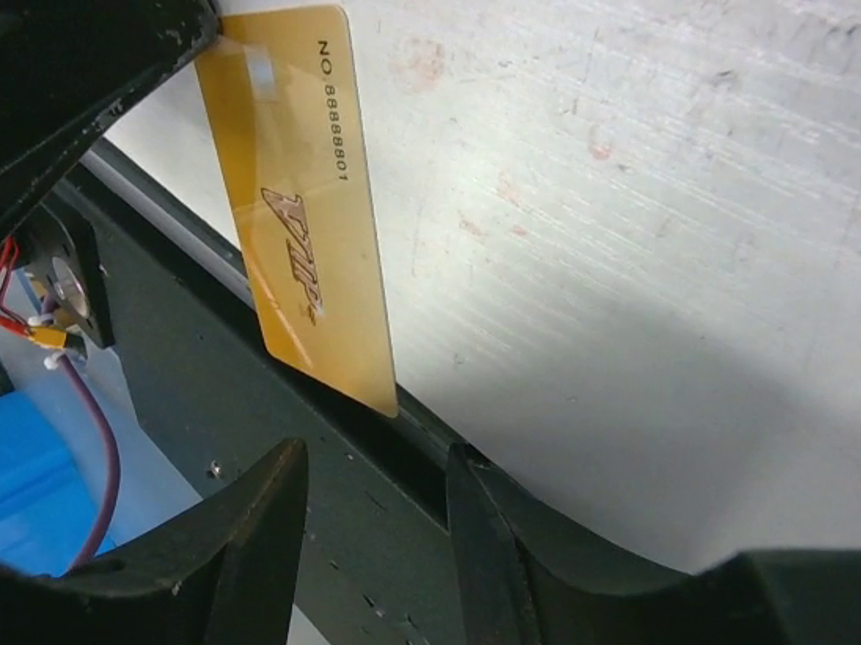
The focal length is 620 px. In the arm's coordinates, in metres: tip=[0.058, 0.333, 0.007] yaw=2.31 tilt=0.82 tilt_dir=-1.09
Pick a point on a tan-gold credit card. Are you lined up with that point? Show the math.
Tan-gold credit card: pixel (278, 93)
Where the gripper would land if it went straight down: (405, 433)
Offset right in the image ≈ -0.033 m
Offset up in the image ≈ 0.075 m
Image right, in the arm's axes = (cos(yaw), sin(yaw)) = (cos(2.31), sin(2.31)) = (-0.674, 0.739)
Image up, in the arm's axes = (-sin(yaw), cos(yaw)) = (-0.739, -0.674)
Move = offset right × image right + offset up × image up = -0.033 × (-0.674, 0.739) + 0.075 × (-0.739, -0.674) = (-0.033, -0.075) m
Goal = tip + move = (0.058, 0.333) + (-0.033, -0.075) = (0.025, 0.258) m
Length of the move = √((-0.033)² + (-0.075)²) = 0.082 m
Lined up (within 0.02 m)? 0.082 ≥ 0.02, so no
